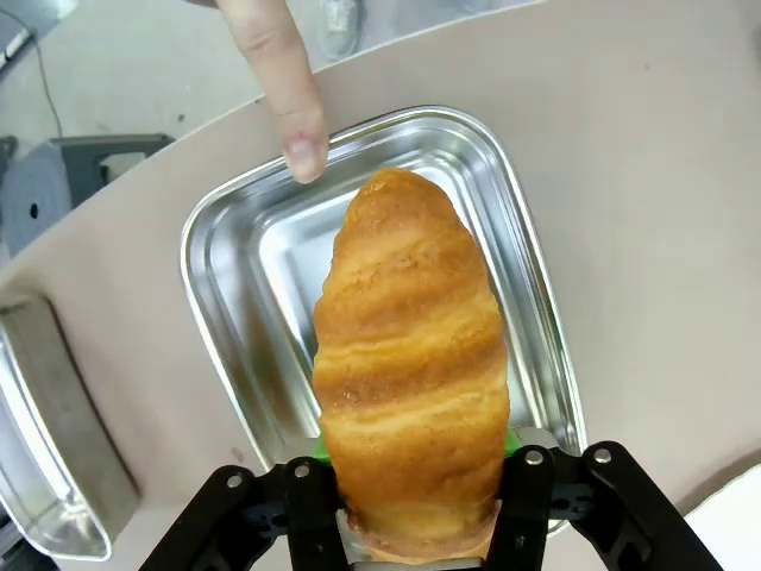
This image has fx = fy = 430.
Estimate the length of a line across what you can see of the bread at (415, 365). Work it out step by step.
Real size ~ 4.9 cm
Edge pixels: (314, 365), (507, 365)
Apparent size = 507 - 314 = 193 px
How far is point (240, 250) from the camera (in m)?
0.185
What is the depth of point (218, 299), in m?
0.167
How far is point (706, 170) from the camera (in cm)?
17.4
